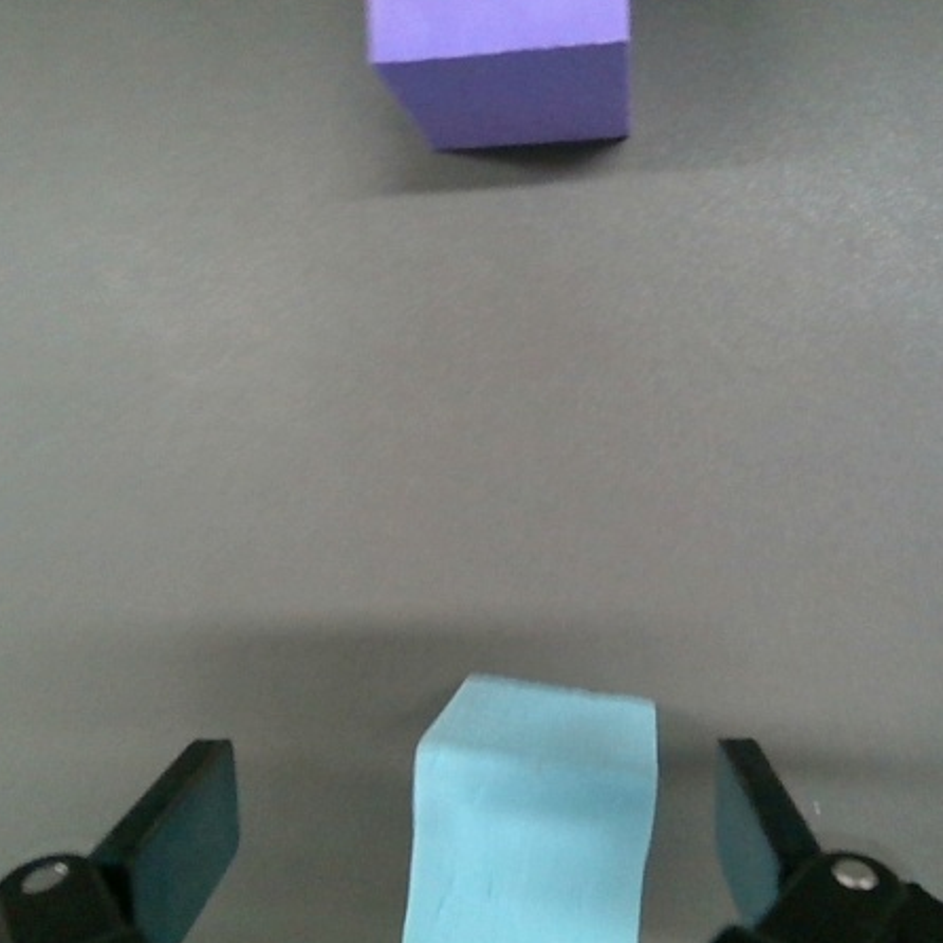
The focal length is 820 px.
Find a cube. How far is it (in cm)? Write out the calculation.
Position in the image: (529, 827)
Endpoints: (413, 826), (649, 843)
Apparent size = √((649 − 413)² + (843 − 826)²) = 237 px
Real size ≈ 5.6 cm
Distance from the camera = focal length × real size ÷ apparent size = 820 × 5.6 ÷ 237 = 19.4 cm
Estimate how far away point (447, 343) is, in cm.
25.6
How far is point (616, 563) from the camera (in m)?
0.251
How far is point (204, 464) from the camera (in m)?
0.269
